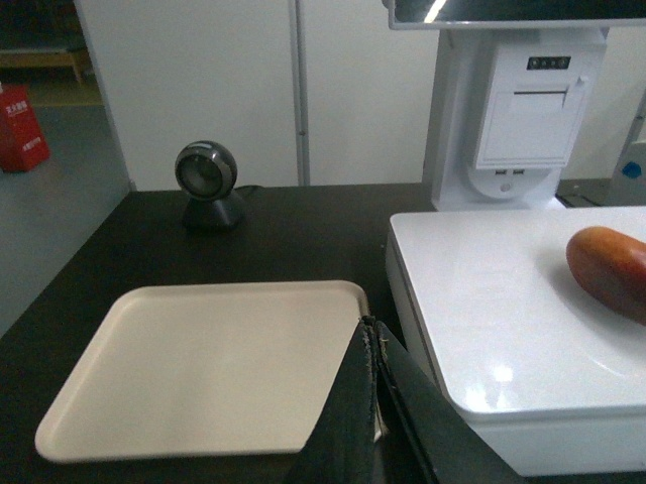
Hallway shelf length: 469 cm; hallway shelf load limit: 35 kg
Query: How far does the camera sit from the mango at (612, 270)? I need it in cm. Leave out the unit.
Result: 32.6
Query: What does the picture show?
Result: A dark gripper reaches over a black table with an empty beige tray, a round scanner-like device on a stand, and a white scale-like machine with a reddish-orange fruit on it.
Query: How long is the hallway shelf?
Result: 469 cm
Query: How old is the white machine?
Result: I can't tell its age from the photo.
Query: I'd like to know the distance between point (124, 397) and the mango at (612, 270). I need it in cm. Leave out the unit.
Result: 44.1
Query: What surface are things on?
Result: A dark tabletop
